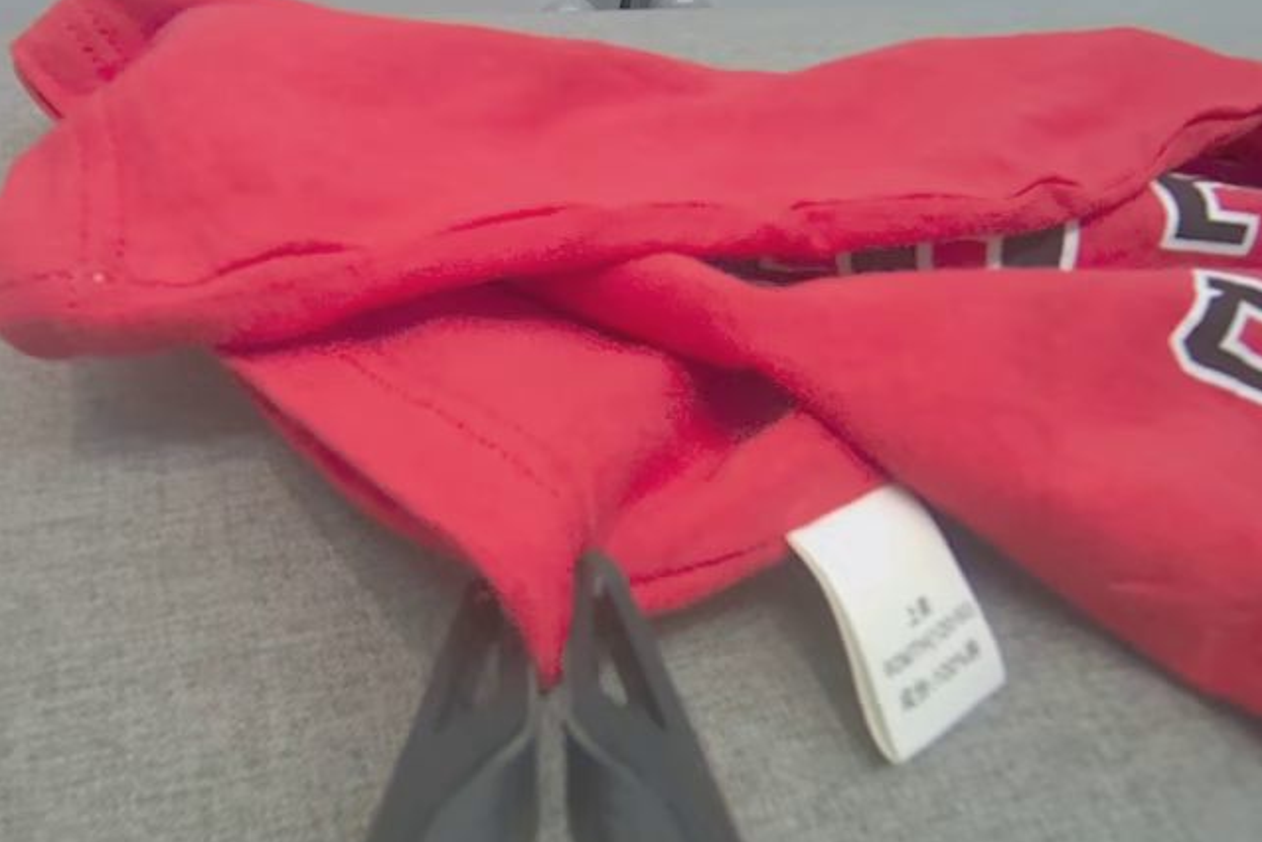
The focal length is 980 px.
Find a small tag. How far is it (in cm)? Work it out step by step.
Position in the image: (913, 627)
Endpoints: (843, 506), (952, 723)
Apparent size = sqrt((952 - 843)^2 + (723 - 506)^2) = 243 px
Physical size ≈ 3.1 cm
Depth = focal length * physical size / apparent size = 980 * 3.1 / 243 = 12.5 cm
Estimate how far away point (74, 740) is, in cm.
11.0
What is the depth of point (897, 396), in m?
0.131
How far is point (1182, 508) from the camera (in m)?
0.125
